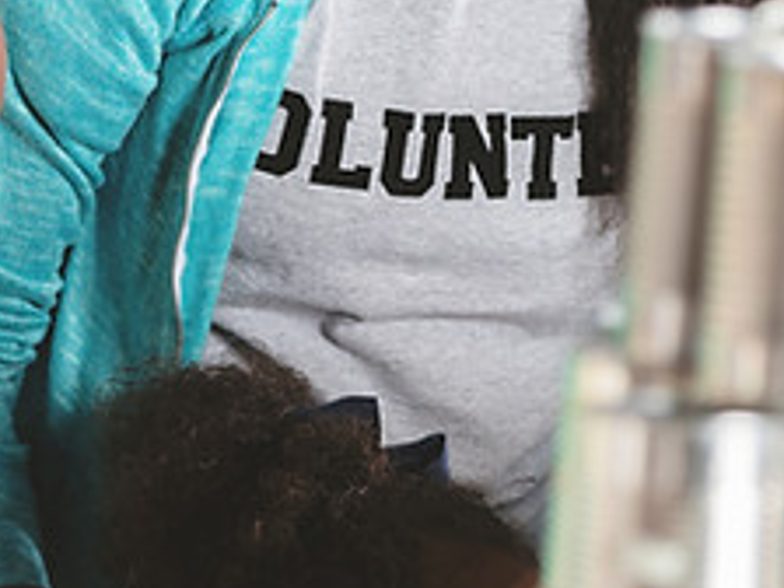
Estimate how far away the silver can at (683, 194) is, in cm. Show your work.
Edge pixels: (700, 7), (640, 374)
Physical size ≈ 11.2 cm
Apparent size = √((700 - 640)² + (374 - 7)²) = 372 px
Focal length ≈ 5650 px
Distance from the camera = focal length × physical size / apparent size = 5650 × 11.2 / 372 = 170.1 cm
